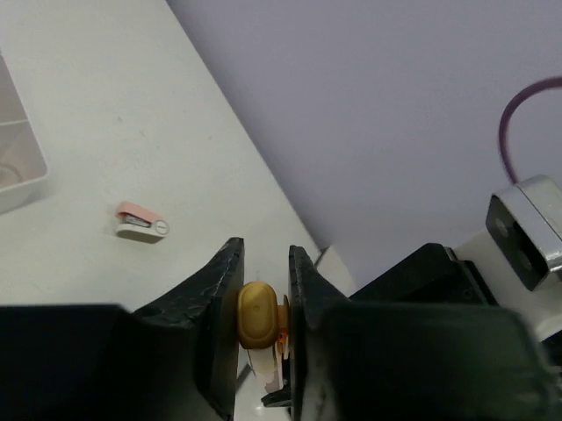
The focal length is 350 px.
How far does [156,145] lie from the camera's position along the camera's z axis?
53.4 centimetres

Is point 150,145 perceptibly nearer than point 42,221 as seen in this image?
No

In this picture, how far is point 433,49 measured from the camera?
1.946 feet

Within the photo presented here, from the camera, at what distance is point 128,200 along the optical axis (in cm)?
45.7

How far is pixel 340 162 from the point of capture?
0.74 meters

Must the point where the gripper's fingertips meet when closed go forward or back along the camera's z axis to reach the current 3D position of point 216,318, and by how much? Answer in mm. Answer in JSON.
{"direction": "back", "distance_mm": 59}

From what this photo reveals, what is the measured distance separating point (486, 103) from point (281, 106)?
0.39 metres

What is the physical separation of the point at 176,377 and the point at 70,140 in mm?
457

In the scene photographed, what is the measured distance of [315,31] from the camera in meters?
0.66

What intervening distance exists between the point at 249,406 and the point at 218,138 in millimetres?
460

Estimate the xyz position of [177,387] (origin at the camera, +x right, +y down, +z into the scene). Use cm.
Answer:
(-1.9, 3.2, 6.3)

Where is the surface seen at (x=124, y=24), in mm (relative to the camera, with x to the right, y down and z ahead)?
(-270, -325, 586)

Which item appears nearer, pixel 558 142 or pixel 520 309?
pixel 520 309

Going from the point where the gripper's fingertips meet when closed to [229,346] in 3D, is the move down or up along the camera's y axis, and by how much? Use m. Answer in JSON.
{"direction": "down", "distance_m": 0.027}

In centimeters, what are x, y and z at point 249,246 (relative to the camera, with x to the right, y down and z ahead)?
(-5.5, 5.7, 61.0)

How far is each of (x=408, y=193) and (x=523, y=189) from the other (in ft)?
1.89

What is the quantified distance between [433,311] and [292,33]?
2.429 feet

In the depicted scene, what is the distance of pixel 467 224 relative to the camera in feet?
2.23

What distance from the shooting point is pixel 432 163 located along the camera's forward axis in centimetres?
66.4

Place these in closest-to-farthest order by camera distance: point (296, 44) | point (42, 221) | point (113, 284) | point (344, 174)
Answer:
point (42, 221), point (113, 284), point (296, 44), point (344, 174)

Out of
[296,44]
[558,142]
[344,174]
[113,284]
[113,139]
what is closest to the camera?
[113,284]

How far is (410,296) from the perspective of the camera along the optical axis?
19.0cm

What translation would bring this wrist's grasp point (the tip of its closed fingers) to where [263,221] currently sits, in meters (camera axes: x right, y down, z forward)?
(-0.027, -0.001, 0.522)

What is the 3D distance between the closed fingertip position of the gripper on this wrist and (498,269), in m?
0.12

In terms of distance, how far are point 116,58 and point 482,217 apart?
0.71m

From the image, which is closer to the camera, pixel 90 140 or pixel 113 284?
pixel 113 284

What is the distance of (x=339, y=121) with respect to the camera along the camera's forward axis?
0.71 meters
